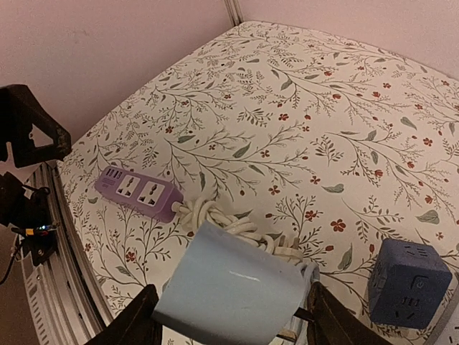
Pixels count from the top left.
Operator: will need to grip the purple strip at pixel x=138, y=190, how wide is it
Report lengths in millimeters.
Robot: In reality, the purple strip at pixel x=138, y=190 is 51 millimeters wide.
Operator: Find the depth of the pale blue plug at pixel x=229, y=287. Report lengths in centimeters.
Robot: The range from the camera to the pale blue plug at pixel x=229, y=287 is 7.0 centimeters.
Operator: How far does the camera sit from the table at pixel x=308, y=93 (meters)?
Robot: The distance between the lens and the table at pixel x=308, y=93 is 0.403 meters.
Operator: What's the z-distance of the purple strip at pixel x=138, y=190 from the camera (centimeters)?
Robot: From the lens, the purple strip at pixel x=138, y=190 is about 33.1 centimeters away.
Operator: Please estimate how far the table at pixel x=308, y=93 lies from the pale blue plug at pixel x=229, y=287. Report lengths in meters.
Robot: A string stretched from the table at pixel x=308, y=93 to the pale blue plug at pixel x=229, y=287 would measure 0.401 meters.
